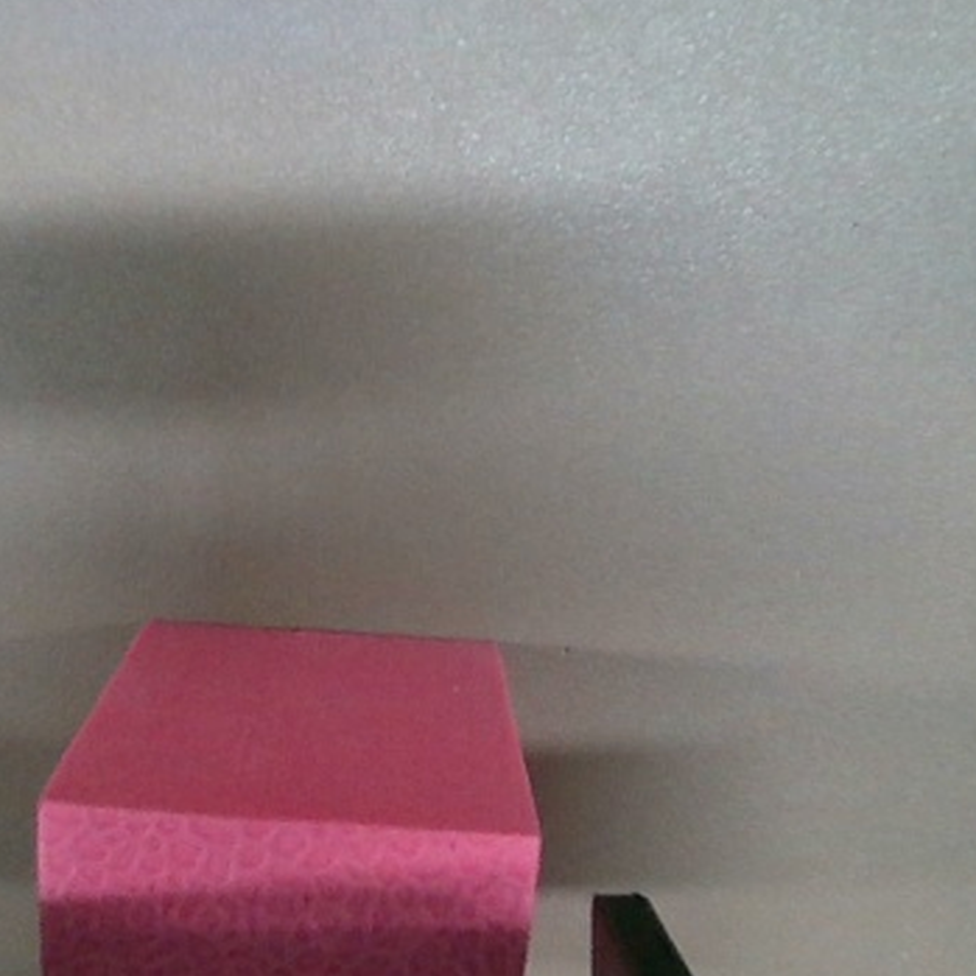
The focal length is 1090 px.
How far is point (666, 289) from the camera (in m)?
0.163
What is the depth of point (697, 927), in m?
0.190
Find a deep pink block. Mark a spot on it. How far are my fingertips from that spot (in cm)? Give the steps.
Where the fingertips would meet: at (276, 915), depth ≈ 16.4 cm
Deep pink block: at (289, 831), depth ≈ 12.5 cm
Ahead = object depth - fingertip depth = 12.5 - 16.4 = -3.9 cm
Right of the fingertips ≈ 0.4 cm
Down from the fingertips ≈ -2.4 cm
Distance = √(ahead² + right² + down²) = √((-3.9)² + 0.4² + (-2.4)²) = 4.6 cm
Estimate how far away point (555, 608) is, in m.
0.177
